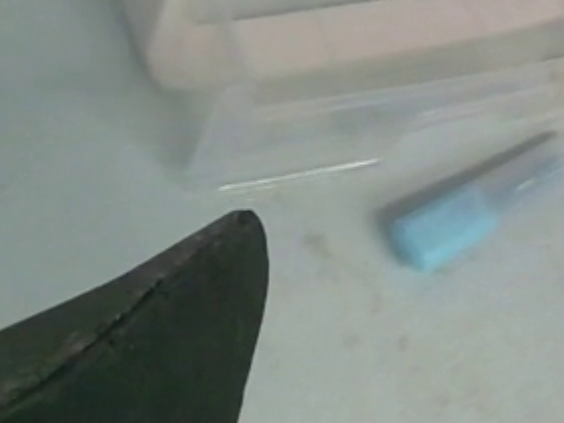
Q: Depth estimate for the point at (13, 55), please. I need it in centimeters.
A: Roughly 34.5 cm.
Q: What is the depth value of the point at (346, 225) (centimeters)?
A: Roughly 35.8 cm.
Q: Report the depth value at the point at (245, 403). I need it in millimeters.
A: Roughly 319 mm.
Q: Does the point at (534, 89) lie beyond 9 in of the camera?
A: Yep.
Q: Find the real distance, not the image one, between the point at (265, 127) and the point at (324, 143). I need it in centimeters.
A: Roughly 2.5 cm.
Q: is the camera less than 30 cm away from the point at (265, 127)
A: Nope.
